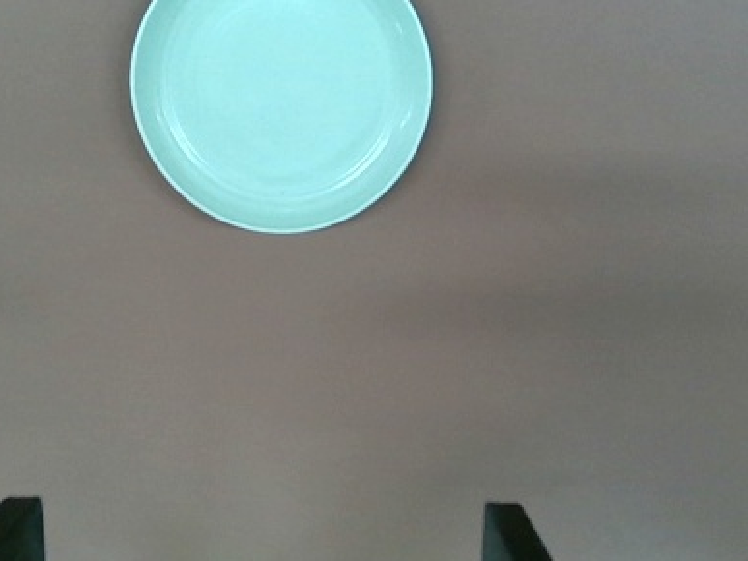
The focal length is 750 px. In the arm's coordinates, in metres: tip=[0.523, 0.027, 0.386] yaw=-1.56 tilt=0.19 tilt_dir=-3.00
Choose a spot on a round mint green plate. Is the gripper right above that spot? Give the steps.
Round mint green plate: at (283, 59)
Spot straight below the gripper: (284, 169)
Error right in the picture: about 0.001 m
Error up in the picture: about 0.076 m
Picture right, in the arm's axes = (cos(yaw), sin(yaw)) = (cos(-1.56), sin(-1.56)) = (0.011, -1.000)
Picture up, in the arm's axes = (-sin(yaw), cos(yaw)) = (1.000, 0.011)
Move = error right * picture right + error up * picture up = 0.001 * (0.011, -1.000) + 0.076 * (1.000, 0.011) = (0.076, 0.000) m
Goal = tip + move = (0.523, 0.027) + (0.076, 0.000) = (0.599, 0.027) m
Length of the move = sqrt(0.076^2 + 0.000^2) = 0.076 m
Lined up (within 0.02 m)? 0.076 >= 0.02, so no
